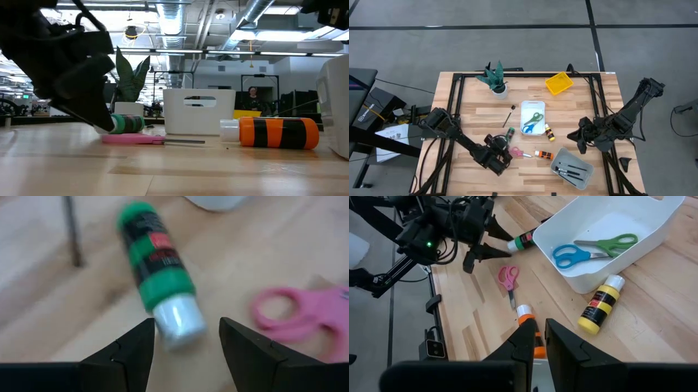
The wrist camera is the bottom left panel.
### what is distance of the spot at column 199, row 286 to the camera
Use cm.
13.3 centimetres

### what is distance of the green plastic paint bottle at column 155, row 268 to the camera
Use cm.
10.2 centimetres

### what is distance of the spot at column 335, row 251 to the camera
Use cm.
14.0 centimetres

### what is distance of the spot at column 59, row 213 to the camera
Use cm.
17.1 centimetres

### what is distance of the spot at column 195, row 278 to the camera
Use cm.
13.6 centimetres

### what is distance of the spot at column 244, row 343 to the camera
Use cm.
7.7 centimetres

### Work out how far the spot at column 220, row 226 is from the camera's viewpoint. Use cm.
15.5 centimetres

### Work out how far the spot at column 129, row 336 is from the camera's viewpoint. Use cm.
7.7 centimetres

